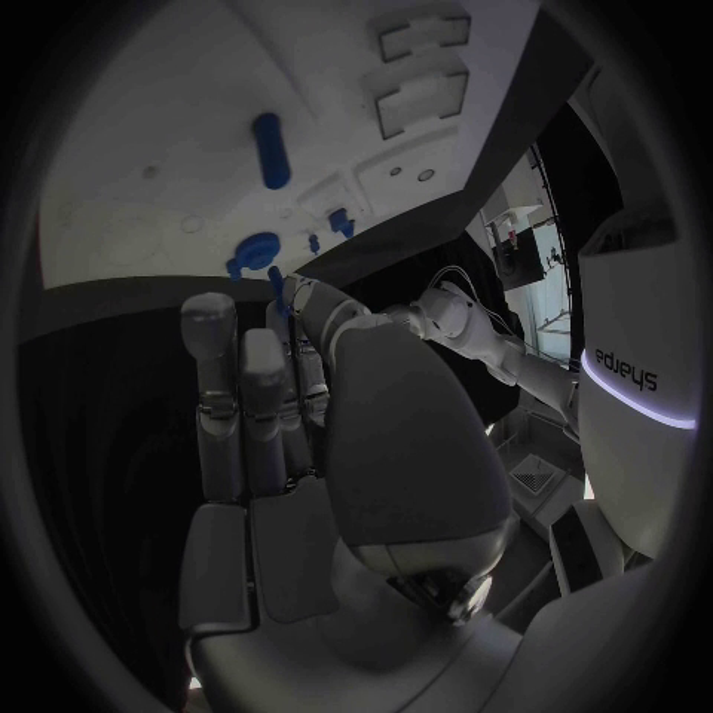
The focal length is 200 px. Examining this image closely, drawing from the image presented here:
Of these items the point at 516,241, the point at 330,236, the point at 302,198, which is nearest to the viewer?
the point at 302,198

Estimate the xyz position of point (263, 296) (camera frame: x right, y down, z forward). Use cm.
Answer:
(-20.7, -11.3, 44.3)

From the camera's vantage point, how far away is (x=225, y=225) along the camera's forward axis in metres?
0.15

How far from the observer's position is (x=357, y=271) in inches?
22.79

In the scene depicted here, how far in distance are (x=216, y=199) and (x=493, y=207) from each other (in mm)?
1828

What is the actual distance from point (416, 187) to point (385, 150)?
10.0cm

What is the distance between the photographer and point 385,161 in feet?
0.53

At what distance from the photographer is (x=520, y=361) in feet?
1.50

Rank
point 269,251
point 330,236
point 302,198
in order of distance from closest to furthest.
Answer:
point 302,198 → point 269,251 → point 330,236

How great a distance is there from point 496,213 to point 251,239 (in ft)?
5.81

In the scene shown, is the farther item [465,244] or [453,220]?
[465,244]

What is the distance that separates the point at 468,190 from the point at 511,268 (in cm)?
165.1

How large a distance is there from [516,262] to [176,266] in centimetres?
203.6

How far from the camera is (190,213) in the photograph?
0.367ft

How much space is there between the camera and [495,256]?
1.44m

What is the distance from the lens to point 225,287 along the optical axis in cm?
29.2

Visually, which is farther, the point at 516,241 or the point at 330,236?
the point at 516,241

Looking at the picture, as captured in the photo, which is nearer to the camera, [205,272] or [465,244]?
[205,272]

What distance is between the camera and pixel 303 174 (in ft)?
0.48

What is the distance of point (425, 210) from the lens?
32.3cm

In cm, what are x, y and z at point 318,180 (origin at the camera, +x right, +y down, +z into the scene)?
(-3.1, -13.4, 16.2)

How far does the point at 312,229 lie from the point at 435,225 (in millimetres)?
327

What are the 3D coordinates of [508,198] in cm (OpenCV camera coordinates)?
(116.9, -93.7, 103.6)
